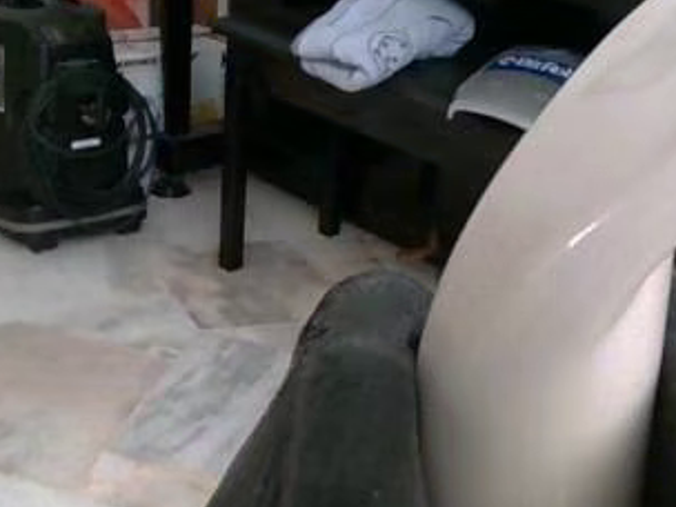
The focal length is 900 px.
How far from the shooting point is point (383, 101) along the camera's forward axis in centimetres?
122.1

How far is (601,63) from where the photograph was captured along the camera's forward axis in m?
0.069

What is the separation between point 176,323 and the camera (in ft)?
4.708

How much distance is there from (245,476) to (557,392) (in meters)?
0.023

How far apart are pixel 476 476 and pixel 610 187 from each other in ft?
0.083

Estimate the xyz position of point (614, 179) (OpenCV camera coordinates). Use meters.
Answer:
(0.019, -0.005, 0.061)

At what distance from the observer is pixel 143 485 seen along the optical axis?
1.116m

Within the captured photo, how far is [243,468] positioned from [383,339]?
16 mm

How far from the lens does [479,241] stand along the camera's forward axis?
0.225 feet

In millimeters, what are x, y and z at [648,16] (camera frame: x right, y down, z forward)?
(24, -18, 69)

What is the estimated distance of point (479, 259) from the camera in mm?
68

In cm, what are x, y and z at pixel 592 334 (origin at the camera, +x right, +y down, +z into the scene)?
(1.8, 0.6, 6.3)

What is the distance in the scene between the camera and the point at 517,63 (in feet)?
3.888

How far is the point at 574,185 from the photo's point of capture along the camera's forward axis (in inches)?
2.47

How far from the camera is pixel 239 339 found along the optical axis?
55.76 inches

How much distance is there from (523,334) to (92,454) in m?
1.167
